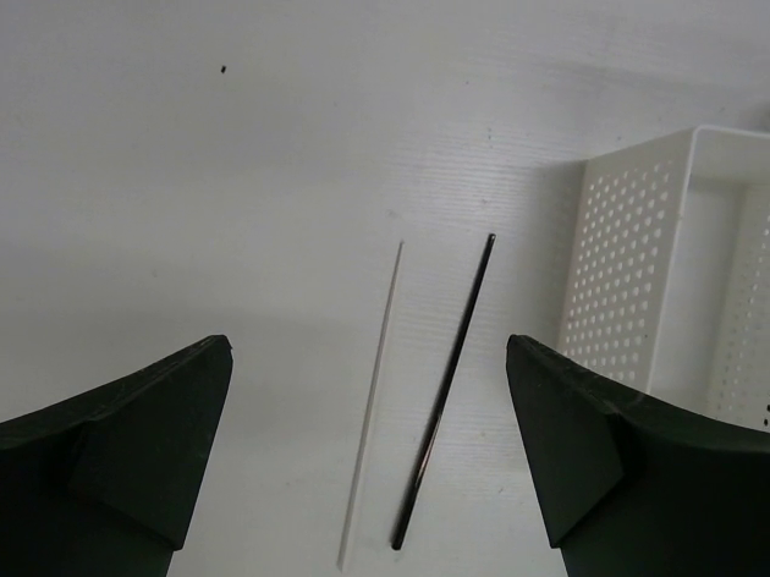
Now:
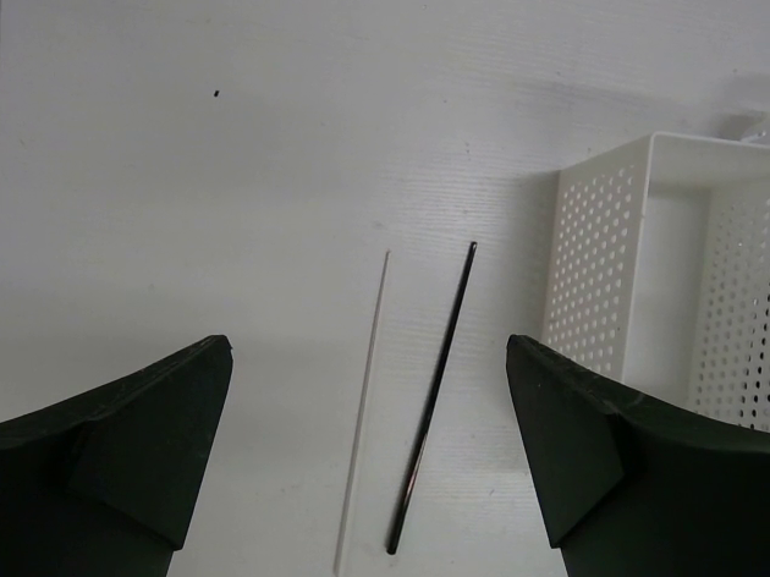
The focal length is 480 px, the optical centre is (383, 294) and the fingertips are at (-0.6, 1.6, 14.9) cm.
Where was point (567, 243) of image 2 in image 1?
[591, 240]
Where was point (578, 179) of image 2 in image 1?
[607, 171]
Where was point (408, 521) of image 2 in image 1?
[415, 517]
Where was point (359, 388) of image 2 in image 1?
[368, 382]
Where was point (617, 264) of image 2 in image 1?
[648, 267]
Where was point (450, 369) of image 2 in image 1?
[462, 366]
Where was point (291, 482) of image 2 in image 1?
[296, 475]
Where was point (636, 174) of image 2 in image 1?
[674, 170]
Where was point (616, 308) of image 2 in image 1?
[644, 314]
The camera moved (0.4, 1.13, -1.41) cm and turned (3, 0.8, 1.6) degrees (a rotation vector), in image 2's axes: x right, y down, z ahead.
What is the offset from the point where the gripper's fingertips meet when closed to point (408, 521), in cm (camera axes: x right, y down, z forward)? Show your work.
Match in image 1: (415, 517)
Lens distortion: small
Corrected for the turn = (415, 517) rotated by (-3, -0.8, -1.6) degrees = (416, 547)
Shift in y = 547 - 521 = 26 px
Pixels from centre = 547 - 294 = 253 px
Depth = (focal length * move down - pixels from centre * move ahead) / shift = (480 * 1.13 - 253 * (-1.41)) / 26 = (542.4 - (-356.73)) / 26 = 899.13 / 26 = 34.6 cm
Right of the camera = (x - centre x) * depth / focal length = (408 - 383) * 34.6 / 480 = 1.8 cm
Down from the camera = (y - centre y) * depth / focal length = (521 - 294) * 34.6 / 480 = 16.4 cm
Offset = (right, down, depth) - fingertips = (1.8, 16.4, 34.6) - (-0.6, 1.6, 14.9) = (2.4, 14.8, 19.7) cm
If I closed now, would that point be between the fingertips? no
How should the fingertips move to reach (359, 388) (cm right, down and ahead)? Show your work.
Match in image 1: (368, 382)
Lens distortion: small
Corrected for the turn = (368, 382) rotated by (-3, -0.8, -1.6) degrees = (364, 409)
Shift in y = 409 - 388 = 21 px
Pixels from centre = 409 - 294 = 115 px
Depth = (focal length * move down - pixels from centre * move ahead) / shift = (480 * 1.13 - 115 * (-1.41)) / 21 = (542.4 - (-162.15)) / 21 = 704.55 / 21 = 33.5 cm
Right of the camera = (x - centre x) * depth / focal length = (359 - 383) * 33.5 / 480 = -1.7 cm
Down from the camera = (y - centre y) * depth / focal length = (388 - 294) * 33.5 / 480 = 6.6 cm
Offset = (right, down, depth) - fingertips = (-1.7, 6.6, 33.5) - (-0.6, 1.6, 14.9) = (-1.1, 5.0, 18.6) cm
If I closed now, would that point be between the fingertips? no
